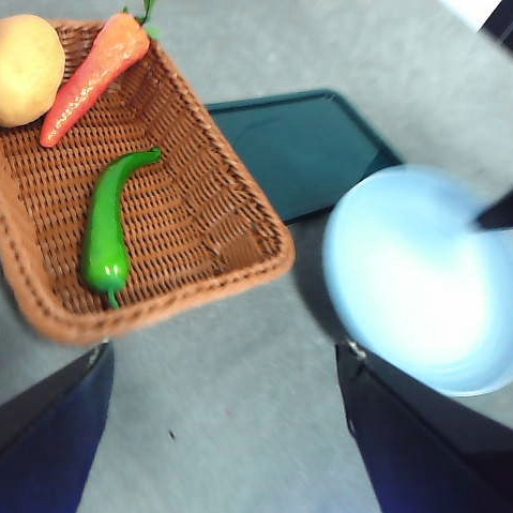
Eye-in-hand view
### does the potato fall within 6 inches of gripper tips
no

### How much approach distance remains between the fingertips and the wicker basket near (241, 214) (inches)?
10.3 inches

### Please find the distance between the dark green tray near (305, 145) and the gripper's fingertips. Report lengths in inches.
17.6 inches

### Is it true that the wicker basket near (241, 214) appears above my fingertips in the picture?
yes

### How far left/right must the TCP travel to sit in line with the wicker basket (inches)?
right: 0.4 inches

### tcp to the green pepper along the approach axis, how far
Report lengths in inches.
8.5 inches

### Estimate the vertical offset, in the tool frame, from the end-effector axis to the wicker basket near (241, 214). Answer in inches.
down: 1.3 inches

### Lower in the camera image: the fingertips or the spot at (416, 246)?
the fingertips

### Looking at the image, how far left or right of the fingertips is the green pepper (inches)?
left: 3.4 inches

